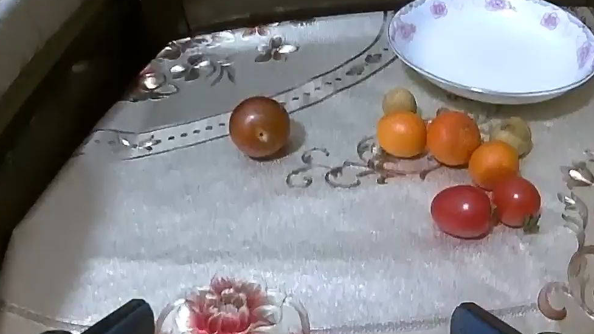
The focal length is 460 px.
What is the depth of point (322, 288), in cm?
23.9
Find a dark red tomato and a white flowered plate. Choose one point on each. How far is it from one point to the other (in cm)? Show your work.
Dark red tomato: pixel (458, 209), depth ~ 23.7 cm
White flowered plate: pixel (485, 45), depth ~ 36.6 cm
Offset across the image ~ 16.4 cm
Depth offset = 36.6 - 23.7 = 12.9 cm
Distance = sqrt(offset across the image**2 + depth offset**2) = sqrt(16.4**2 + 12.9**2) = 20.9 cm
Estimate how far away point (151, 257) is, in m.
0.266
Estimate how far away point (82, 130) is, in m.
0.363
